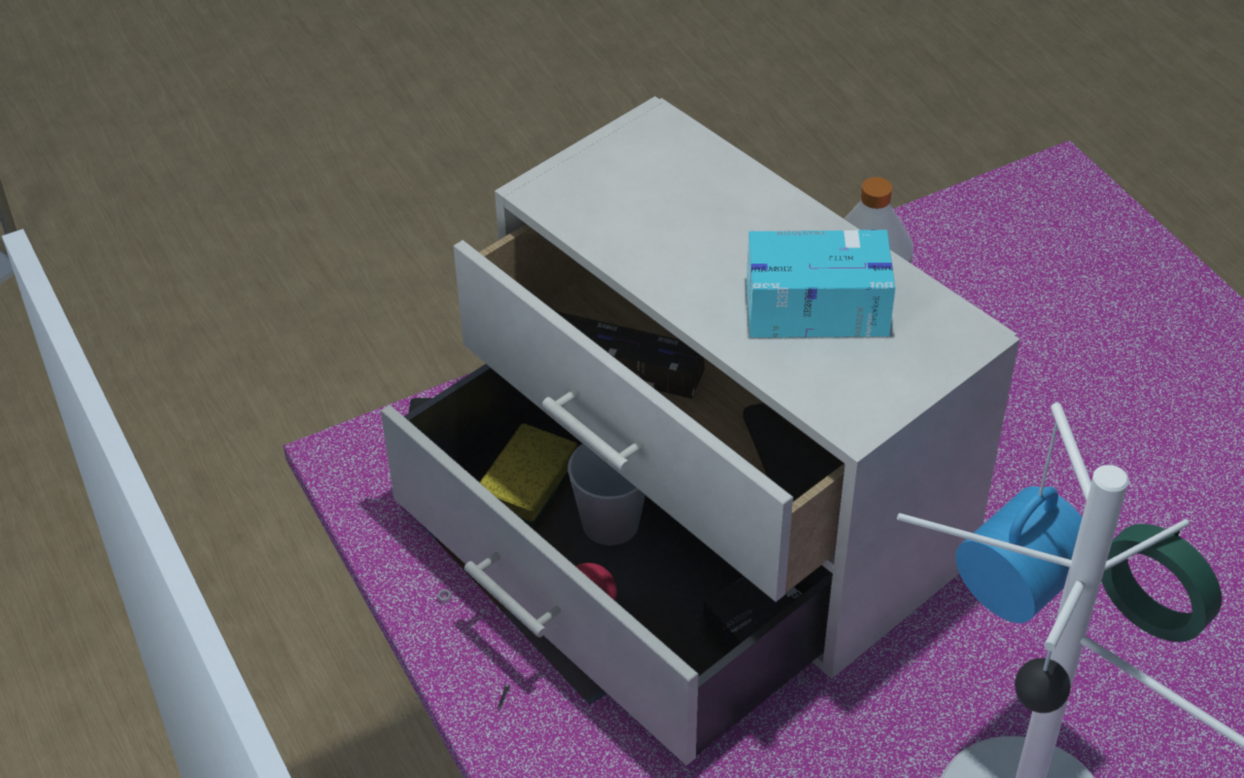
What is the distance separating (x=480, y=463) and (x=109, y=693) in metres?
1.18

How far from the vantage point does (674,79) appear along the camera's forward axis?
401.8 centimetres

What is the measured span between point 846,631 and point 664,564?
21.7 cm

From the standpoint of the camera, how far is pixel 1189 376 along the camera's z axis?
85.37 inches

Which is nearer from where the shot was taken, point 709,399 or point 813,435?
point 813,435

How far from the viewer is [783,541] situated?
1.69 m

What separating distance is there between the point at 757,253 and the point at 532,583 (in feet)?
1.30

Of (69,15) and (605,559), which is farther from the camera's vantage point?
(69,15)

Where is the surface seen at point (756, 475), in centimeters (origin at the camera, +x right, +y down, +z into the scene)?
(11.7, 7.5, 167.0)

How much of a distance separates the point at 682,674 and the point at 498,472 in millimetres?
397

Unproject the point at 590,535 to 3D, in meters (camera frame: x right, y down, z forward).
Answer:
(-0.033, 0.151, 1.991)

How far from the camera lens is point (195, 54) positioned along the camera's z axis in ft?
13.43

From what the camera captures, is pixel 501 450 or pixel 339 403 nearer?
pixel 501 450

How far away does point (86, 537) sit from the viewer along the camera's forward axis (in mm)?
3197

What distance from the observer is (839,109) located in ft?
12.94

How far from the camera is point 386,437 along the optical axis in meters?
1.97

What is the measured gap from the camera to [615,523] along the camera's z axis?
6.423 feet

